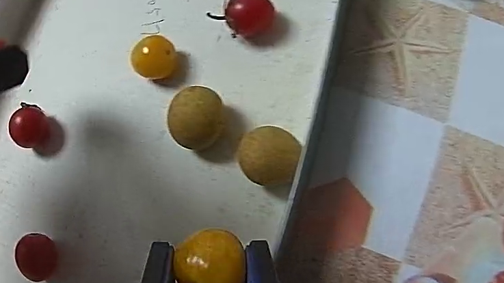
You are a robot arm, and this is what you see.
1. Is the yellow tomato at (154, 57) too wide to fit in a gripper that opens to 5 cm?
no
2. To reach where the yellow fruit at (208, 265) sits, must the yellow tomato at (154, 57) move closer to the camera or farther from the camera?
closer
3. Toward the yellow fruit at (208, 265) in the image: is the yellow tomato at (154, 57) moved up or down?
down
